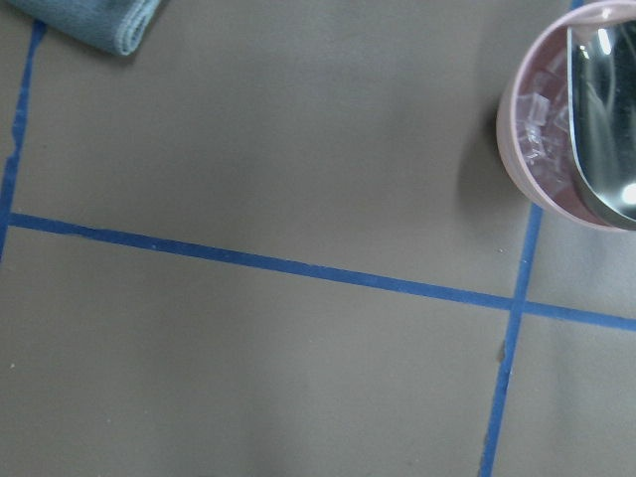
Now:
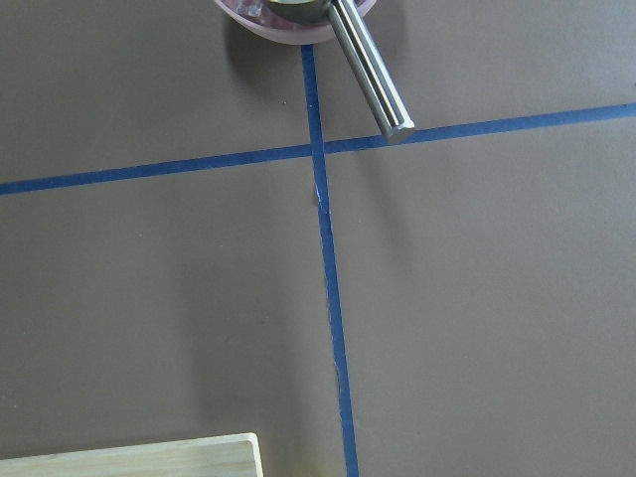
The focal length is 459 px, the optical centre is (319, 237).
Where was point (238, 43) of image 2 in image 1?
[472, 174]
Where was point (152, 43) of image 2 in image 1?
[383, 143]
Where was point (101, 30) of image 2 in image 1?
[332, 109]
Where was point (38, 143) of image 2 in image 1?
[224, 208]
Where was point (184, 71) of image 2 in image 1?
[408, 183]
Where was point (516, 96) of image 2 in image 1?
out of view
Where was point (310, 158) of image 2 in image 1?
[507, 312]
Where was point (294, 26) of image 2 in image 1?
[587, 216]
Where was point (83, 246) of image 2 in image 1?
[243, 335]
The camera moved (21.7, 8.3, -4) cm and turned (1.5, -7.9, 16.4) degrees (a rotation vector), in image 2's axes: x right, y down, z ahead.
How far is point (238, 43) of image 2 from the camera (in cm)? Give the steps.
Match in image 1: (472, 174)
Lens distortion: small
With the camera's turn undone = (472, 174) rotated by (-1.5, 7.9, -16.4) degrees = (520, 131)
Disparity in x = 520 - 238 = 282 px
Pixels from centre = 520 - 319 = 201 px
Depth = (focal length × move right - pixels from centre × move ahead) / disparity = (459 × 21.7 - 201 × (-4)) / 282 = (9960.3 - (-804)) / 282 = 10764.3 / 282 = 38.2 cm
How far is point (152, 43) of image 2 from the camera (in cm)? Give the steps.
Match in image 1: (383, 143)
Lens distortion: small
With the camera's turn undone = (383, 143) rotated by (-1.5, 7.9, -16.4) degrees = (419, 130)
Disparity in x = 419 - 152 = 267 px
Pixels from centre = 419 - 319 = 100 px
Depth = (focal length × move right - pixels from centre × move ahead) / disparity = (459 × 21.7 - 100 × (-4)) / 267 = (9960.3 - (-400)) / 267 = 10360.3 / 267 = 38.8 cm
